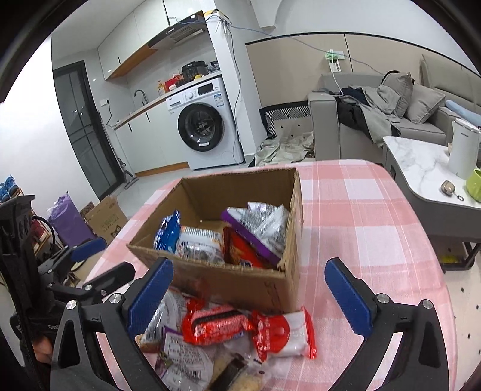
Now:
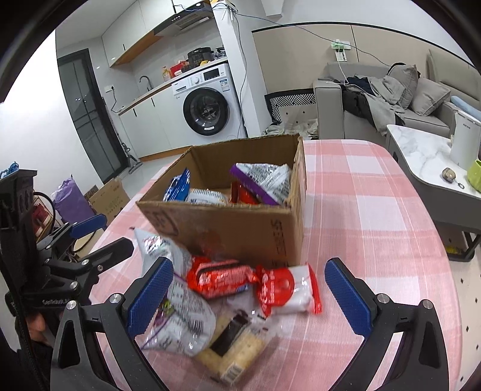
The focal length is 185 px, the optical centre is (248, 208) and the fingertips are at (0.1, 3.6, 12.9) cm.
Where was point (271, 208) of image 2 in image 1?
[265, 272]
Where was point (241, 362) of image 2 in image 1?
out of view
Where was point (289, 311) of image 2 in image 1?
[285, 355]
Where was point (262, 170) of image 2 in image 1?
[255, 216]
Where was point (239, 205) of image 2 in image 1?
[230, 265]
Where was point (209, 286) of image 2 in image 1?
[205, 337]
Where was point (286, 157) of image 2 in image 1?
[281, 196]
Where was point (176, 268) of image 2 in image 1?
[172, 322]
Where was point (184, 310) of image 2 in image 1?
[182, 362]
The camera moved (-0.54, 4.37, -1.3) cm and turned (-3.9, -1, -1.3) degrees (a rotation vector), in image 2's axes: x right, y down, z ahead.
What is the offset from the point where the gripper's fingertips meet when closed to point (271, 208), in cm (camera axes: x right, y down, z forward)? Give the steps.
Match in image 1: (265, 272)
Lens distortion: small
With the camera's turn undone = (265, 272) rotated by (3.9, 1, 1.3) degrees = (267, 259)
Shift in y = 259 - 208 = 51 px
Pixels from centre = 259 - 208 = 51 px
Depth = (focal length * move down - pixels from centre * move ahead) / shift = (185 * 4.37 - 51 * (-1.3)) / 51 = (808.45 - (-66.3)) / 51 = 874.75 / 51 = 17.2 cm
Right of the camera = (x - centre x) * depth / focal length = (271 - 248) * 17.2 / 185 = 2.1 cm
Down from the camera = (y - centre y) * depth / focal length = (208 - 208) * 17.2 / 185 = 0.0 cm
Offset = (right, down, depth) - fingertips = (2.1, 0.0, 17.2) - (0.1, 3.6, 12.9) = (2.0, -3.6, 4.3) cm
Between the fingers? no
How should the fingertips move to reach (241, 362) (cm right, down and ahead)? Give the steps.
Match in image 1: out of view, so can't triangulate
Depth ~ 14.5 cm
Right of the camera ~ -0.8 cm
Down from the camera ~ 16.5 cm
Offset = (right, down, depth) - fingertips = (-0.8, 16.5, 14.5) - (0.1, 3.6, 12.9) = (-0.9, 12.9, 1.6) cm
Between the fingers? no
